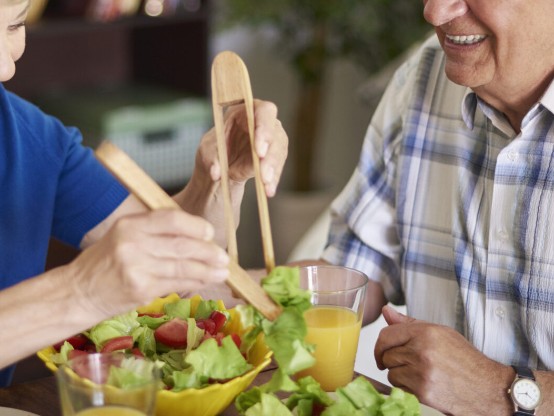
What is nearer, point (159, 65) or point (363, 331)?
point (363, 331)

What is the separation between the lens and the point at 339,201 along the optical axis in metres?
1.76

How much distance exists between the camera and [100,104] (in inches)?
126

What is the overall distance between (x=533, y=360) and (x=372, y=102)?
1879 millimetres

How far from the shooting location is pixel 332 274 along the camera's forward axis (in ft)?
4.05

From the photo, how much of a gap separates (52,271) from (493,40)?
79cm

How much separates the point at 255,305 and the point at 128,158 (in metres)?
0.22

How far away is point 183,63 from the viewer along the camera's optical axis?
3.44 m

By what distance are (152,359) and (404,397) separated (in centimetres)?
31

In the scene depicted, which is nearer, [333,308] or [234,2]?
[333,308]

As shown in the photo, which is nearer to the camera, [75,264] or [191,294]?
[75,264]

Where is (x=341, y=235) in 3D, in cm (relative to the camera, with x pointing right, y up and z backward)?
(12, -5, -174)

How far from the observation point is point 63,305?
1026mm

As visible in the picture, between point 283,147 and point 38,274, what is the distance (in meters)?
0.53

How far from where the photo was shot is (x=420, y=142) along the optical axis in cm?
167

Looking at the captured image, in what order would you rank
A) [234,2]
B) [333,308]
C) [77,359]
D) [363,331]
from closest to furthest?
[77,359]
[333,308]
[363,331]
[234,2]

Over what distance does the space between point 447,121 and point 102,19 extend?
175cm

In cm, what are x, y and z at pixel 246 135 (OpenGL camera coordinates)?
(-5, 11, -142)

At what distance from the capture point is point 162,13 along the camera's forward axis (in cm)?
322

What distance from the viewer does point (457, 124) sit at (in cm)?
163

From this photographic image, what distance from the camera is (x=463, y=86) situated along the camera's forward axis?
159 centimetres

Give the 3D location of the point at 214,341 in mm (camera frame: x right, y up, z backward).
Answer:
(-73, -154, -1106)

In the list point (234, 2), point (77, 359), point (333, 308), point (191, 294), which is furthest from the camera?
point (234, 2)
